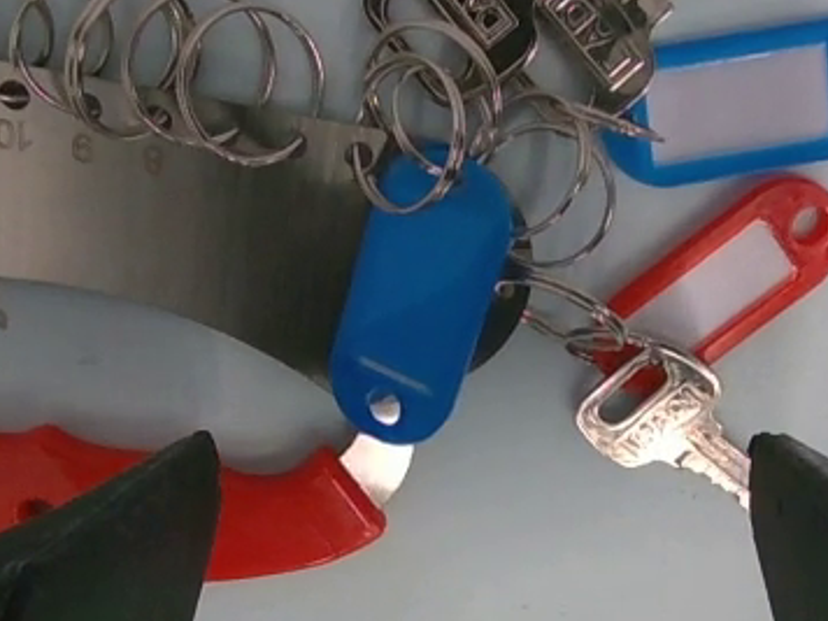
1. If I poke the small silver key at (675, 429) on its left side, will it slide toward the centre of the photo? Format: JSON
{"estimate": "no"}
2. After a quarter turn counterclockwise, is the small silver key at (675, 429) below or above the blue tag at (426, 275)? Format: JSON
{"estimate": "above"}
